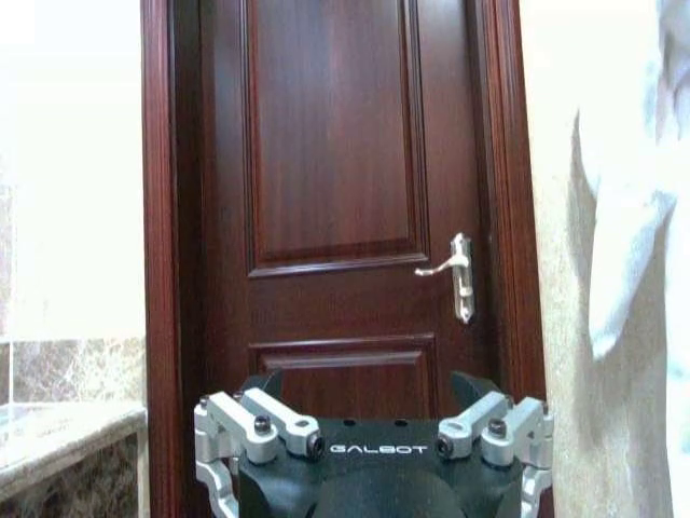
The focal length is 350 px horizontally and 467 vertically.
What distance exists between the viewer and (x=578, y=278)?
64.7 centimetres

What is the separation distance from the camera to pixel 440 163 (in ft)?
2.61

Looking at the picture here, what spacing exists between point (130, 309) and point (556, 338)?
0.89 metres

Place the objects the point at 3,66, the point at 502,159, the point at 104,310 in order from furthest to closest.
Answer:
the point at 3,66 > the point at 104,310 > the point at 502,159

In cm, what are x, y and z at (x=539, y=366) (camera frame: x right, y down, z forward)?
(33.9, 13.8, 63.6)

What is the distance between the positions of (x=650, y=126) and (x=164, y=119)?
2.981ft

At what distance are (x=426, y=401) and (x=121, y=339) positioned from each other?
27.06 inches

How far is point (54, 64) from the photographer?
86.7cm

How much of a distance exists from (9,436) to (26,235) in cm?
40.6

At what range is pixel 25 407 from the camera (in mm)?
786

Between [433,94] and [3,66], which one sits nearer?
[433,94]

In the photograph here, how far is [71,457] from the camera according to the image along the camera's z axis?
0.58 m

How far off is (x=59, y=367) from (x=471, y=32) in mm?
1086

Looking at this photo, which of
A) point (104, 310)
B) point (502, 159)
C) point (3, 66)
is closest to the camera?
point (502, 159)

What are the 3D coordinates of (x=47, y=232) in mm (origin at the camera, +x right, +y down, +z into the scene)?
(-734, -58, 840)

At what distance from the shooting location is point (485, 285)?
0.75 metres

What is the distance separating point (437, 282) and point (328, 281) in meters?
0.25

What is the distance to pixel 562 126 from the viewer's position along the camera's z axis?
2.187 ft

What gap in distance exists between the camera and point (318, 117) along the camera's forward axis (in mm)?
850

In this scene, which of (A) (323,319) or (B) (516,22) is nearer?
(B) (516,22)

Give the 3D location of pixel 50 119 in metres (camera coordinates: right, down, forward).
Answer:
(-0.745, -0.268, 0.860)

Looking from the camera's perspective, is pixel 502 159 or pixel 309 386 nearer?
pixel 502 159

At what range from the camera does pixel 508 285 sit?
65.8 cm
